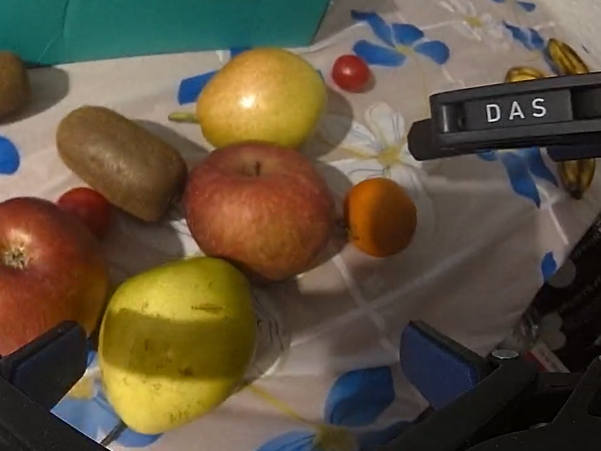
Getting the red apple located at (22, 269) to the yellow pear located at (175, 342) means moving it which way on screen, right or left?

right

In the picture, does the path from the red apple to the yellow pear go down or up?

down

Does the yellow pear span less than 3 cm in width?

no

